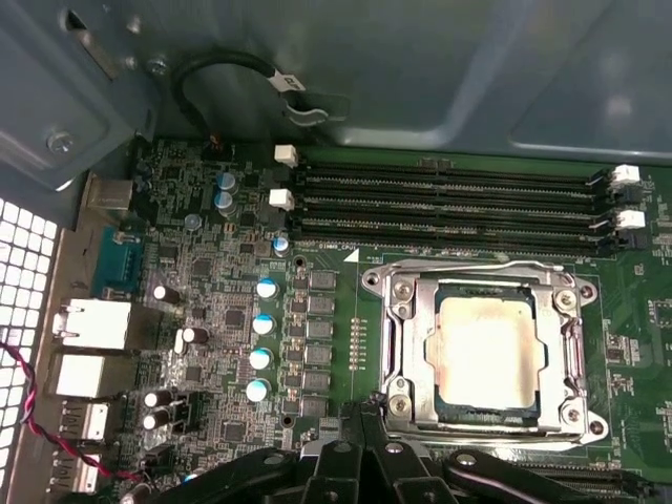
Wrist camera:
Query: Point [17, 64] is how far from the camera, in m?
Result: The camera is 0.102 meters from point [17, 64].
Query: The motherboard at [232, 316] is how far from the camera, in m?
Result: The camera is 0.179 meters from the motherboard at [232, 316].
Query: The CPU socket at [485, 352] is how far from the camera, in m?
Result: The camera is 0.169 meters from the CPU socket at [485, 352].
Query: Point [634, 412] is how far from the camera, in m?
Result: The camera is 0.172 meters from point [634, 412].
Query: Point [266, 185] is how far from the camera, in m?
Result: The camera is 0.188 meters from point [266, 185].
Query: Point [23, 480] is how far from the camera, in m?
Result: The camera is 0.137 meters from point [23, 480].
